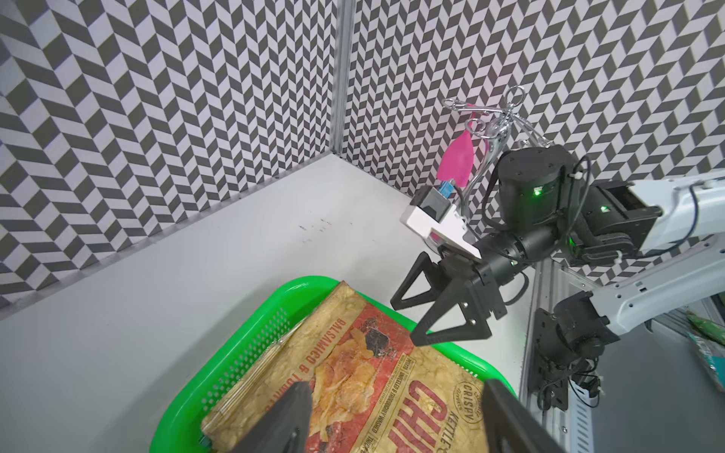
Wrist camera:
> As seen in the photo, which lies farther from the camera: the CHIPS bag @ [352, 365] or point [374, 228]?
Point [374, 228]
> Find the distance between point [337, 242] and the camera. Answer in inches. A rough figure will do.
23 inches
> Let me know the depth of point [221, 71]. Answer in inches. A rough figure will do.
19 inches
> The CHIPS bag @ [352, 365] from point [655, 372], distance, in inches? A rough figure will do.
27 inches
> i need the depth for point [552, 125]
Answer in inches. A rough figure will do.
22 inches
> Is point [525, 336] at less than 10 inches from the camera?
Nope
> Depth-wise, point [655, 372] or point [591, 323]: which comes first?
Point [591, 323]
